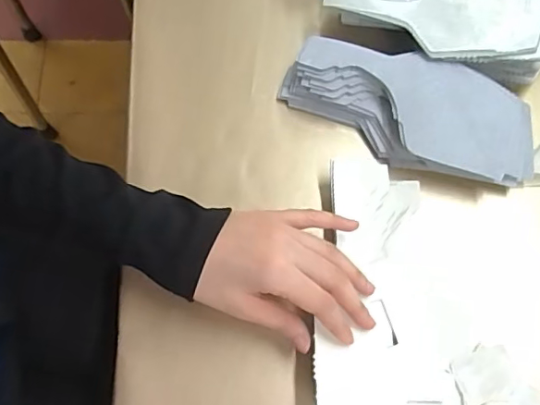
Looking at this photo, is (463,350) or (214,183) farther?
(214,183)

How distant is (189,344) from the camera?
389 mm

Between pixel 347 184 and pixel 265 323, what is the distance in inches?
5.13

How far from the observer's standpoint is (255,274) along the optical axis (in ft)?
1.103

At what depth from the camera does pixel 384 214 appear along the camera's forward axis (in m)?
0.419

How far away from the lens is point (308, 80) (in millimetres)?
444

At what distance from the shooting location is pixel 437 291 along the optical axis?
0.399 meters

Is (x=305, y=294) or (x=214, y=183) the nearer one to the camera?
(x=305, y=294)

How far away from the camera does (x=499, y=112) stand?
0.421m

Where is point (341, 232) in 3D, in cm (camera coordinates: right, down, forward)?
(5.5, 2.3, 40.0)

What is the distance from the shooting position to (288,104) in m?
0.463

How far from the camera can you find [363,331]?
0.374m

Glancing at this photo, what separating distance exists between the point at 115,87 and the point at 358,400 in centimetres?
109.4

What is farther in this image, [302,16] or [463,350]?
[302,16]

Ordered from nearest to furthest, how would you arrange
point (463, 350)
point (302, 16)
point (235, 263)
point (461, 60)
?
point (235, 263) → point (463, 350) → point (461, 60) → point (302, 16)

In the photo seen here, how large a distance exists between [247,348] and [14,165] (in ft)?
0.643

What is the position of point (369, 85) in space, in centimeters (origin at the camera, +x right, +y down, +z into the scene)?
(8.4, -9.6, 44.2)

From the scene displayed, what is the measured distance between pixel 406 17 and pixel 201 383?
0.332m

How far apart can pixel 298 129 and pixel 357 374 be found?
0.676 ft

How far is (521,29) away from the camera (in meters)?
0.427

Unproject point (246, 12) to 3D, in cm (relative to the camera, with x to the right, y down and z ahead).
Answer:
(-1.9, -17.6, 51.2)

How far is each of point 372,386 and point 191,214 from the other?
171 mm

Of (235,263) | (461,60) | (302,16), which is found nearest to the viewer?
(235,263)
